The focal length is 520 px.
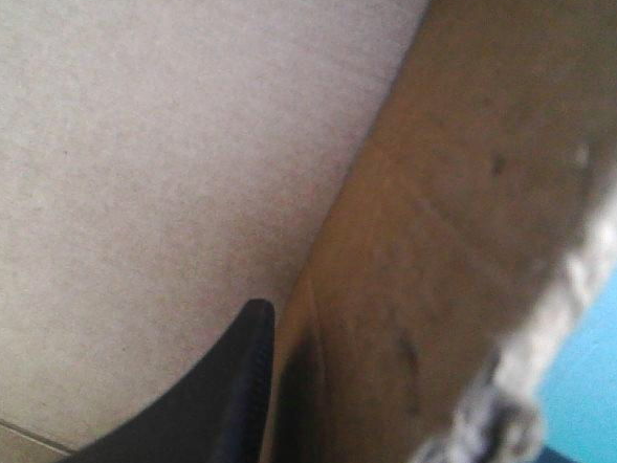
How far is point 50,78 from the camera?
0.146 m

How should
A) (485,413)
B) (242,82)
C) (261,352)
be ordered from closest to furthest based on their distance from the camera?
(485,413) < (261,352) < (242,82)

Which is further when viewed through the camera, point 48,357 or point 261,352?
point 48,357

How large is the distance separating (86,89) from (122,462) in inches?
4.53

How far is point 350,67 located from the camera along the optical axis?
14.1cm

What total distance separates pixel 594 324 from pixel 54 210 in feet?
0.545

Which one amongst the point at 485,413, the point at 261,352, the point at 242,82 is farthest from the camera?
the point at 242,82

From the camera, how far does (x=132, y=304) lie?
164 millimetres

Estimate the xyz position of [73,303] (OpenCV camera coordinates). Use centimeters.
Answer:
(-7.3, 2.2, 16.5)

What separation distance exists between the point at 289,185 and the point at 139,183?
0.145 ft

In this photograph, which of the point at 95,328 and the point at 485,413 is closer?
the point at 485,413

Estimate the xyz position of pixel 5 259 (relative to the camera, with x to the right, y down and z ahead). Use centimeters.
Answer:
(-9.3, 0.8, 16.2)

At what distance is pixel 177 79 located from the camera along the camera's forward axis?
14.4cm

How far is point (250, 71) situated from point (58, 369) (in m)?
0.114

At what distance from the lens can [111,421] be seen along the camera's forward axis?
6.92 inches

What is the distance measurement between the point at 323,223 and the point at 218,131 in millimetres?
41

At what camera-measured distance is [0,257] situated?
162 mm

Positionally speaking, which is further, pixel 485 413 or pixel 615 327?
pixel 615 327

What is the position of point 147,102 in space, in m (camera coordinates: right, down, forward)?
(-0.046, -0.037, 0.146)

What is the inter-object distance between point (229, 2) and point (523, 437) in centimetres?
12.3

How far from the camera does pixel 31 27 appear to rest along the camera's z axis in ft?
0.467

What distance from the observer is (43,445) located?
0.590 ft

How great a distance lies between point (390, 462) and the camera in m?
0.074
